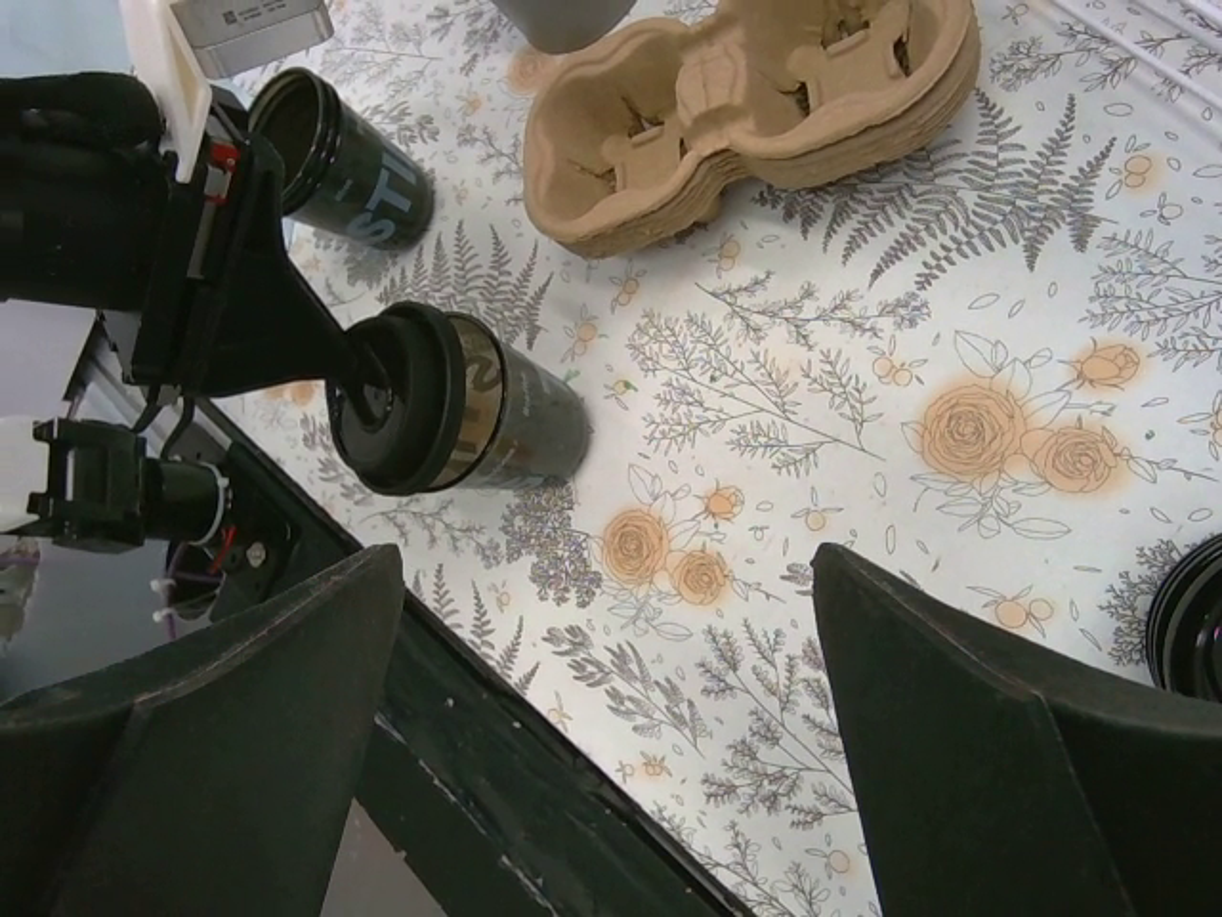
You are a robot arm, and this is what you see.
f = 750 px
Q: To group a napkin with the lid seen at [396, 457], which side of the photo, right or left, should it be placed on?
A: left
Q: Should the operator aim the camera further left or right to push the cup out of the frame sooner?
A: right
